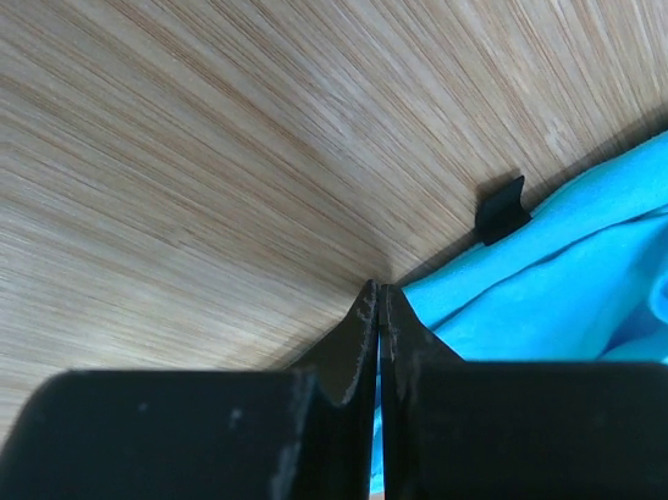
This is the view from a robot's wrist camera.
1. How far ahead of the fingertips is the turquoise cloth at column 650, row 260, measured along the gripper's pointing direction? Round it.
about 3cm
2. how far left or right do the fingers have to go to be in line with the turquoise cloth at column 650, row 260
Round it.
10cm right
